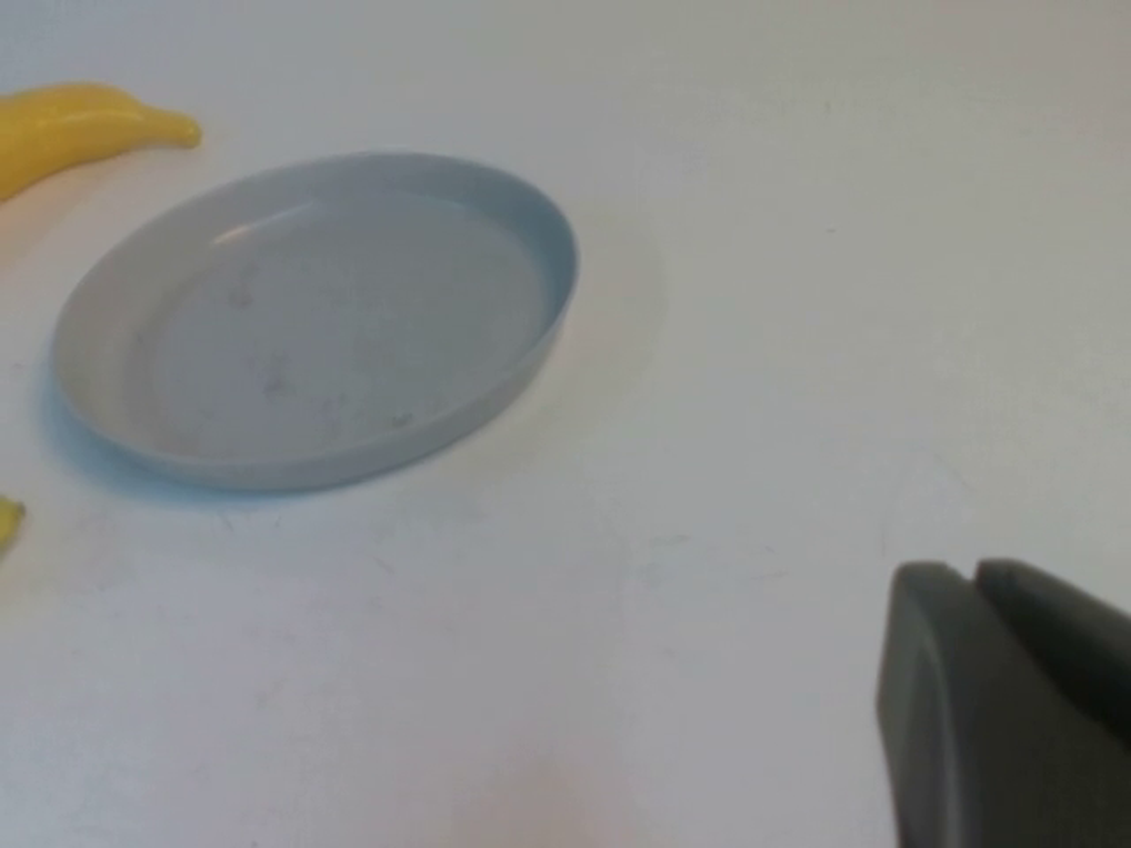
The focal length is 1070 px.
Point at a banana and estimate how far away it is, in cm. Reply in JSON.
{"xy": [64, 124], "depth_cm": 49.4}
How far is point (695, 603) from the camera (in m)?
0.288
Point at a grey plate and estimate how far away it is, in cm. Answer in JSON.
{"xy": [320, 322], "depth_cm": 39.7}
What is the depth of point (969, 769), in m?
0.077
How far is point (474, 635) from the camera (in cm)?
28.7
